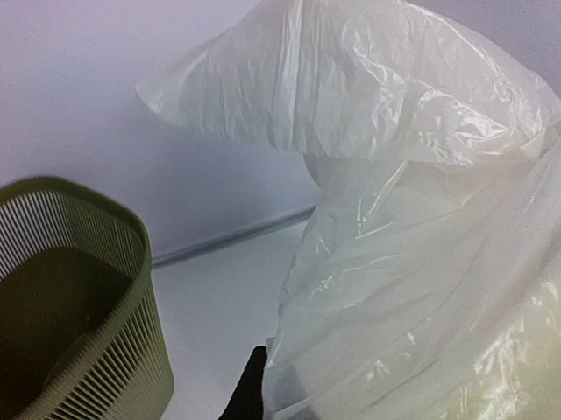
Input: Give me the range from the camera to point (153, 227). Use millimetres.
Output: 560
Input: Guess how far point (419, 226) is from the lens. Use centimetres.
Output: 22
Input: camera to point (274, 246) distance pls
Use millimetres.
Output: 665
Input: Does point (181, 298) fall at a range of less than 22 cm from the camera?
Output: No
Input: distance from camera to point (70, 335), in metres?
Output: 0.36
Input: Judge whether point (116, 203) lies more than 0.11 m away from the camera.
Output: Yes
